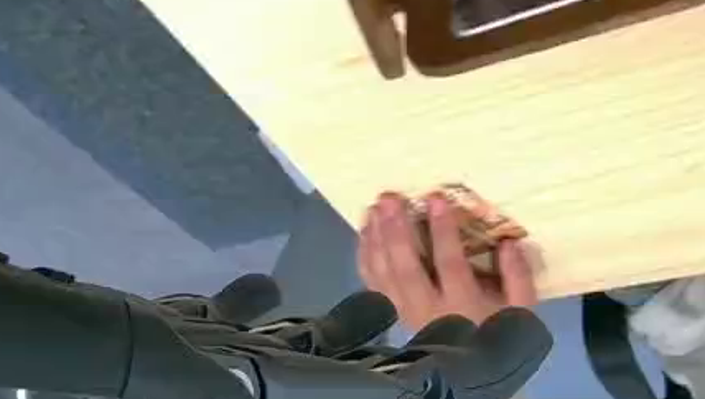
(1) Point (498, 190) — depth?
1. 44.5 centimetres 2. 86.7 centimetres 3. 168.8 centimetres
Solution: 1
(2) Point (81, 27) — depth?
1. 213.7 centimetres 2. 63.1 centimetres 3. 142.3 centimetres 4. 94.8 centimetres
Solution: 3
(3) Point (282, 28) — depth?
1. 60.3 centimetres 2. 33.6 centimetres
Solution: 2
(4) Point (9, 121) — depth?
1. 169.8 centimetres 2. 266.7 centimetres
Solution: 1
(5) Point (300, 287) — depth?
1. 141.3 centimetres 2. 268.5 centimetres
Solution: 1
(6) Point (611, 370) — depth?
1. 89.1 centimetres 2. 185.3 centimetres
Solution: 1
